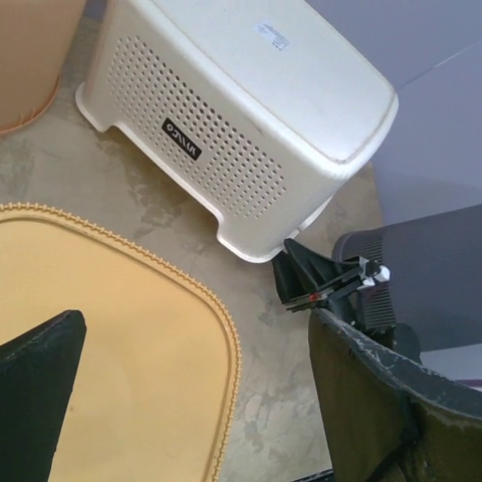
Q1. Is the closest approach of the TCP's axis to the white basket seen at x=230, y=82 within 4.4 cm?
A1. no

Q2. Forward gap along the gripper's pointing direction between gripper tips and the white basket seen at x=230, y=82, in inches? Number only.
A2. 13.3

